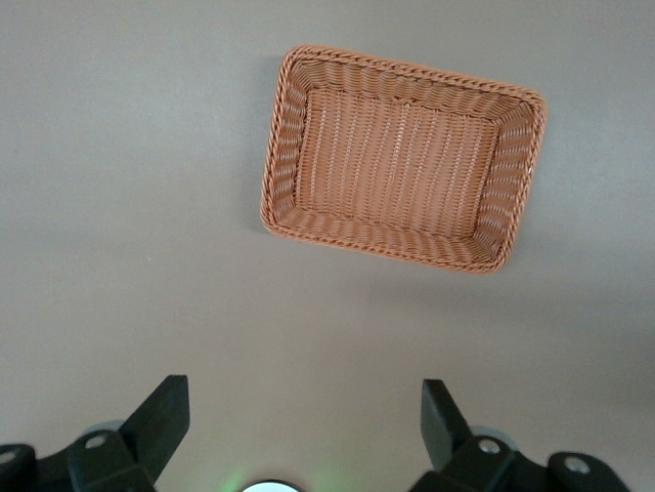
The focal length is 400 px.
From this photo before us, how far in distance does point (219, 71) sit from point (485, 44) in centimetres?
37.0

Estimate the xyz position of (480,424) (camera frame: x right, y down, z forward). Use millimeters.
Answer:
(251, 291, 659)

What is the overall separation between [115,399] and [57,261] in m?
0.246

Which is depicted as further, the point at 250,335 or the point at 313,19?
the point at 250,335

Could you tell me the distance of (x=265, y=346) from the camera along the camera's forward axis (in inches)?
25.14

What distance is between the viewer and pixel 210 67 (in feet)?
1.815

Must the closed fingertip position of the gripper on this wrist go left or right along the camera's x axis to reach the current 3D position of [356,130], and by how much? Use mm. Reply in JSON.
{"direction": "right", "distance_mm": 47}

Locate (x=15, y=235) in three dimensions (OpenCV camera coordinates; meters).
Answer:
(-0.486, -0.023, 0.607)

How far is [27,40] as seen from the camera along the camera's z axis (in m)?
0.550

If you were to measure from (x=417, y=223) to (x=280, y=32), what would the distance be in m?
0.330

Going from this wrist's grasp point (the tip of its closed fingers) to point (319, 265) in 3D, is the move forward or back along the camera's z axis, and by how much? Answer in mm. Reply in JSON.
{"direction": "forward", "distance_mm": 445}

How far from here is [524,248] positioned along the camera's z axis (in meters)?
0.598

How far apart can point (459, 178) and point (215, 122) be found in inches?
14.21

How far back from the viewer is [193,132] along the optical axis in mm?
572

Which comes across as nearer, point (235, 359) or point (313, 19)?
point (313, 19)

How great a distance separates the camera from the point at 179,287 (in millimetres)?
620

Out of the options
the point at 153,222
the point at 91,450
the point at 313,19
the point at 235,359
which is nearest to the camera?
the point at 91,450

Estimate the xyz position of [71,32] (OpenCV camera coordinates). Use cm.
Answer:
(-36.1, -30.3, 54.7)

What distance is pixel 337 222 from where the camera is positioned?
57.8cm

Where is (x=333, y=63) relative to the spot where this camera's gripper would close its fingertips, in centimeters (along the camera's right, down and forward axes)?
(1.3, -29.9, 33.6)

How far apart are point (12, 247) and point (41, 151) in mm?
160

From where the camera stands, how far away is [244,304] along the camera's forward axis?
0.624 meters

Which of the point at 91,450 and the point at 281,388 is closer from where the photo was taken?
the point at 91,450

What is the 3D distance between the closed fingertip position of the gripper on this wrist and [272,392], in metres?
0.527

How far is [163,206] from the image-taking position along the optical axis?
1.952 ft

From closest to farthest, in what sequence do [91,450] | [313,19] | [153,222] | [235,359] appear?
[91,450] < [313,19] < [153,222] < [235,359]

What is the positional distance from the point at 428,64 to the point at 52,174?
571mm
